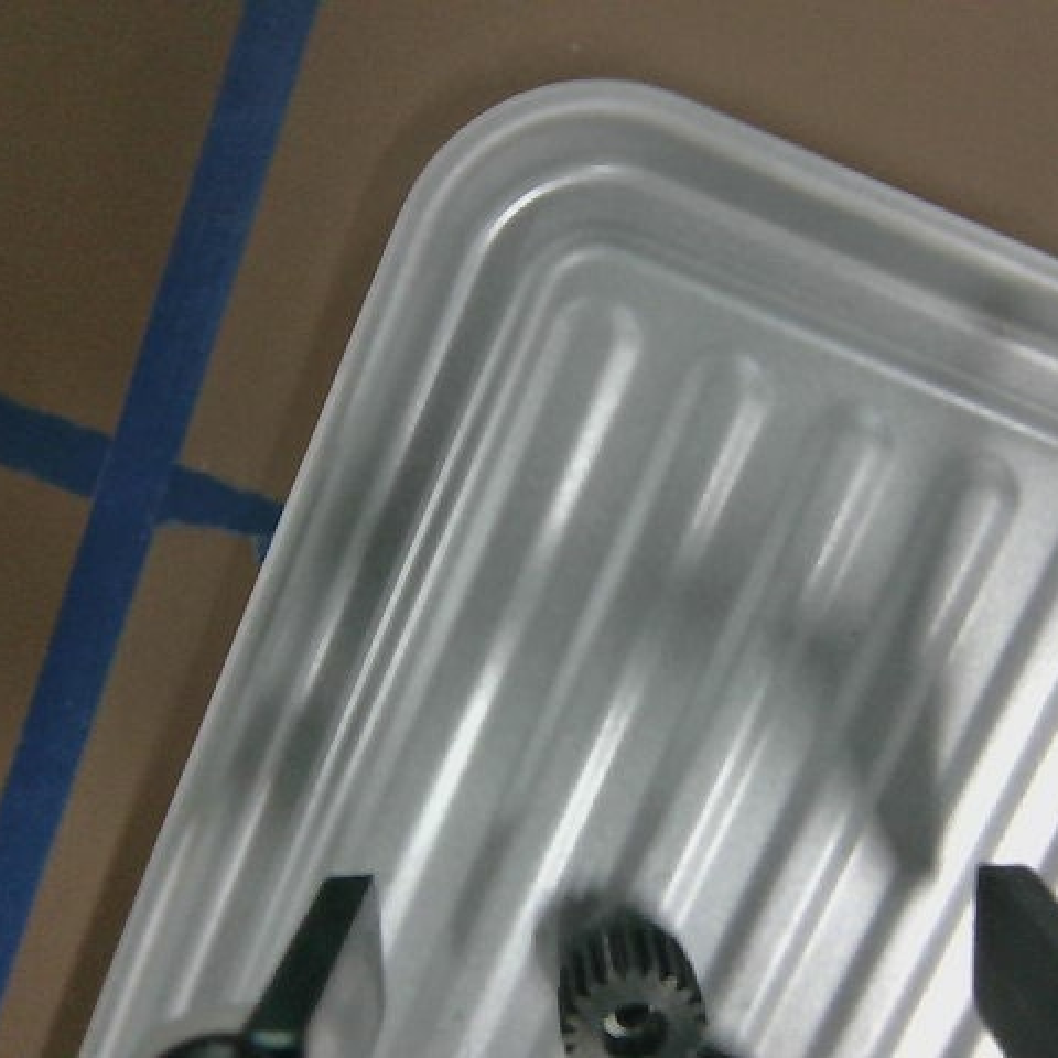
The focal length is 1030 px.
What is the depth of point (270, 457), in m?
0.152
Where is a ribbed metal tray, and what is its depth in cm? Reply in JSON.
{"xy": [768, 508], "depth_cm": 15.2}
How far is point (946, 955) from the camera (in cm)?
16.1
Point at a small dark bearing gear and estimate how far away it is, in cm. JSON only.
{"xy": [622, 1006], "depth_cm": 15.0}
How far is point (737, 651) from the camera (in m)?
0.155
